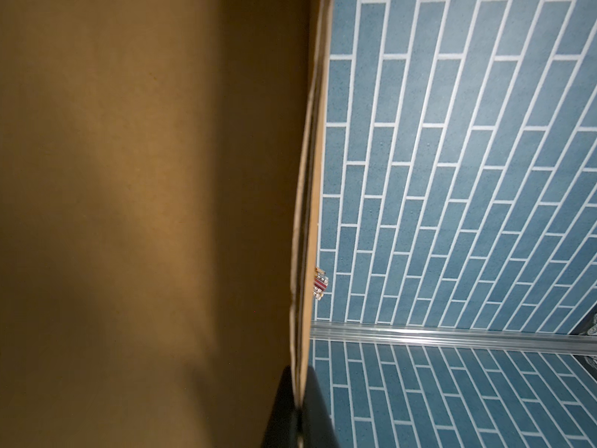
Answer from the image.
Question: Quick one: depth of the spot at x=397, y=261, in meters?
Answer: 0.586

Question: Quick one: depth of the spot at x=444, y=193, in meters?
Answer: 0.500

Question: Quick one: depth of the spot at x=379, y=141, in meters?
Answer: 0.462

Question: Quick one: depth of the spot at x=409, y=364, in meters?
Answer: 0.629

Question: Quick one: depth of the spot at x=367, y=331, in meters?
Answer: 0.681

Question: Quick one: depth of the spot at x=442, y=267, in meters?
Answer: 0.587

